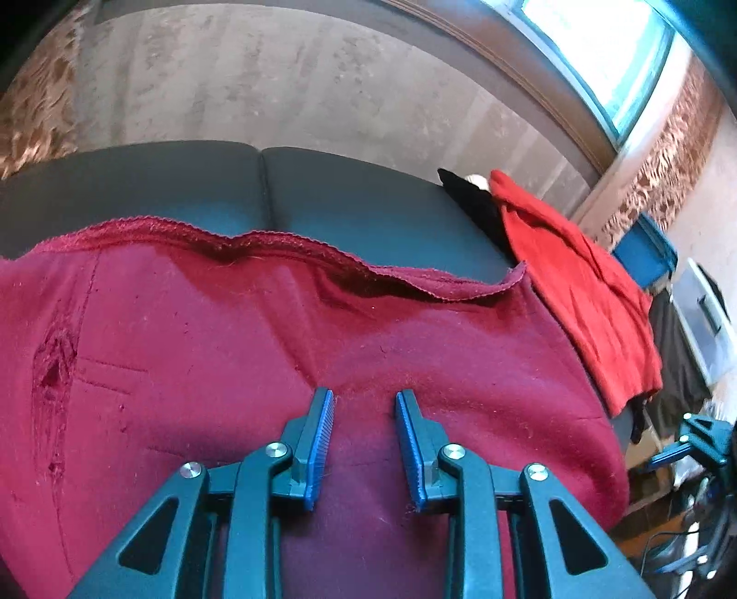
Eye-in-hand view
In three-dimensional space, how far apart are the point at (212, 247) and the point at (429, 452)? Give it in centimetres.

15.4

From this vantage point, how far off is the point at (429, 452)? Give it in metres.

0.078

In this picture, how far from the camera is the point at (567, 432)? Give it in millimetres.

127

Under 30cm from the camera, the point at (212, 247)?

Yes

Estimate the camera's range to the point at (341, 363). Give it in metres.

0.135

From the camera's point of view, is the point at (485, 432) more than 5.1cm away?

Yes

